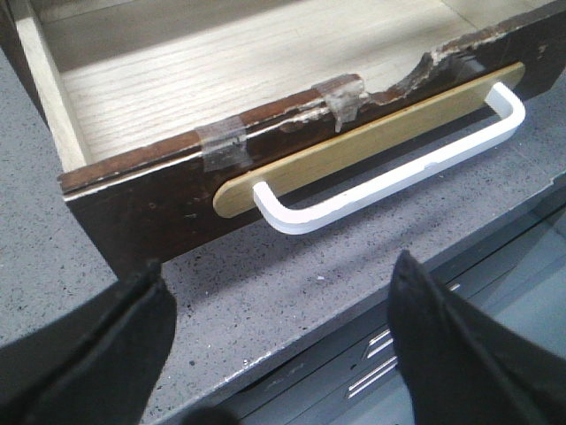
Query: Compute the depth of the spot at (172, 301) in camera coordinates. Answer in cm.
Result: 11.2 cm.
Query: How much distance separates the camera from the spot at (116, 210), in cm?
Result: 17.9 cm.
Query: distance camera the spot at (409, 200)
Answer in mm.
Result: 390 mm.
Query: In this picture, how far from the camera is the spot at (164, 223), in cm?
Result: 20.2 cm.
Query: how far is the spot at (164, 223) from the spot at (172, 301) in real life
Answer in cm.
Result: 9.5 cm.
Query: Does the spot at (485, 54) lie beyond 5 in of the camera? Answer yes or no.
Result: Yes.
